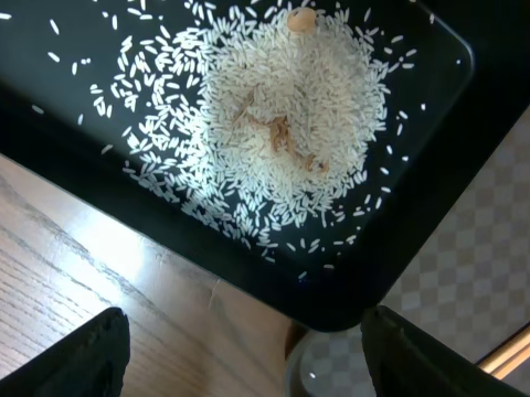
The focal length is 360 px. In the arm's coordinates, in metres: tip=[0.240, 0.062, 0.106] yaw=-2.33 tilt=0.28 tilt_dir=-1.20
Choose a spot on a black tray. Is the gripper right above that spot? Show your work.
Black tray: at (477, 95)
Where the gripper would land: (217, 216)
Error right in the picture ≈ 0.145 m
Error up in the picture ≈ 0.071 m
Picture right, in the arm's axes = (cos(yaw), sin(yaw)) = (cos(-2.33), sin(-2.33)) = (-0.688, -0.725)
Picture up, in the arm's axes = (-sin(yaw), cos(yaw)) = (0.725, -0.688)
Move = error right * picture right + error up * picture up = 0.145 * (-0.688, -0.725) + 0.071 * (0.725, -0.688) = (-0.048, -0.154) m
Target = tip + move = (0.240, 0.062) + (-0.048, -0.154) = (0.192, -0.092) m
Length of the move = sqrt((-0.048)^2 + (-0.154)^2) = 0.161 m
Lined up (within 0.02 m)? 0.161 >= 0.02, so no
